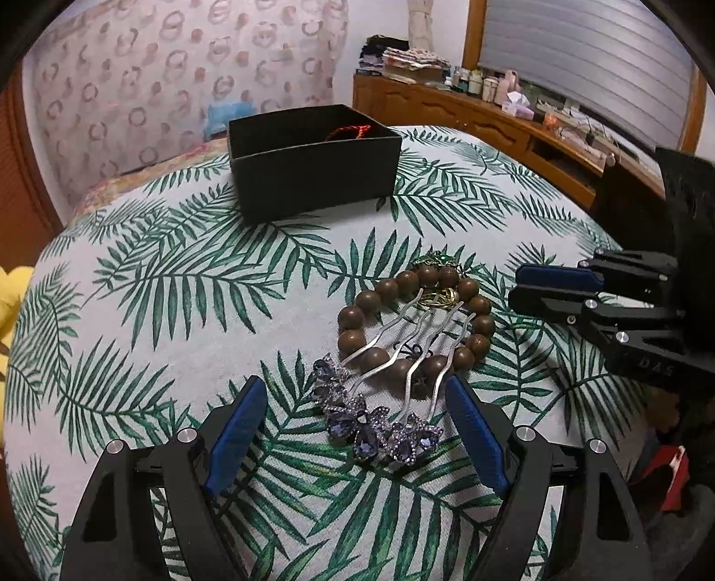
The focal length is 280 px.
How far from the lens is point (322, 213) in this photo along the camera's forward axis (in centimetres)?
21.0

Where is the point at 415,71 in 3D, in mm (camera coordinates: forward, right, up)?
(1283, 353, 1346)

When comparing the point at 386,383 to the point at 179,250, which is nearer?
the point at 386,383

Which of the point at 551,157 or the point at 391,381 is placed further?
the point at 551,157

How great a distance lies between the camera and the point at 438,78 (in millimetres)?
1352

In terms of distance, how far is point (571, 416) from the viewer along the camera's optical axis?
4.44 inches

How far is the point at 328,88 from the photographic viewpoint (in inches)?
67.61

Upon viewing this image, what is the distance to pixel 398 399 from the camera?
12.1cm

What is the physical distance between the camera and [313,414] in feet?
0.375

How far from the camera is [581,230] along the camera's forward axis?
245 millimetres

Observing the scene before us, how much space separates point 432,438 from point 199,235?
0.674 feet

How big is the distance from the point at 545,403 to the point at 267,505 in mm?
149

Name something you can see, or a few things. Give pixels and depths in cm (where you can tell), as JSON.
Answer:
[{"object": "black box", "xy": [312, 165], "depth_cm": 18.0}, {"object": "wooden sideboard", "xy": [493, 120], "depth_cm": 103.1}, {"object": "brown wooden bead bracelet", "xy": [353, 320]}, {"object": "green pendant", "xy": [437, 261]}, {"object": "purple jewelled hair comb", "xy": [376, 427], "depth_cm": 9.9}]

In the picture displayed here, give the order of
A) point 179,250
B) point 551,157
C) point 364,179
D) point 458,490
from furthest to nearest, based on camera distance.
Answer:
point 551,157
point 364,179
point 179,250
point 458,490

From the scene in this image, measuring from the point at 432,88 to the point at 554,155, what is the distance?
812 millimetres

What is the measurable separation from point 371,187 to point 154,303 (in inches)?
7.26

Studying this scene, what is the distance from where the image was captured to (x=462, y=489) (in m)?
0.093

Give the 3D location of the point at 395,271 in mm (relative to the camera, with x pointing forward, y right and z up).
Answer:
(174, 24, 12)
